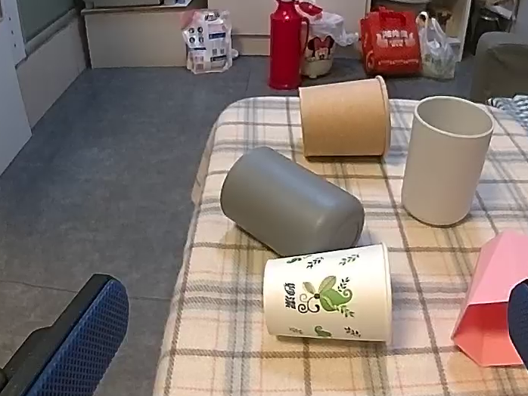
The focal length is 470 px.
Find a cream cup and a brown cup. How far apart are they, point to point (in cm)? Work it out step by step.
Cream cup: at (442, 162), depth: about 37.9 cm
Brown cup: at (344, 118), depth: about 46.2 cm
Gap across the image: about 8.7 cm
Depth gap = 46.2 - 37.9 = 8.3 cm
Total distance = sqrt(gap across the image^2 + depth gap^2) = sqrt(8.7^2 + 8.3^2) = 12.0 cm
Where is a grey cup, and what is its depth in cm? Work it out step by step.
Pixel: (293, 202)
Edge pixels: (269, 248), (313, 173)
Apparent size = sqrt((313 - 269)^2 + (248 - 173)^2) = 87 px
Actual size: about 6.8 cm
Distance from the camera = focal length * actual size / apparent size = 470 * 6.8 / 87 = 36.7 cm
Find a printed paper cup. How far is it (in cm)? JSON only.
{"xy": [326, 292], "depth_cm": 28.2}
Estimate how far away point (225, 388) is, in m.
0.274
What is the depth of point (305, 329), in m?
0.287
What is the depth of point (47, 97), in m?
1.607
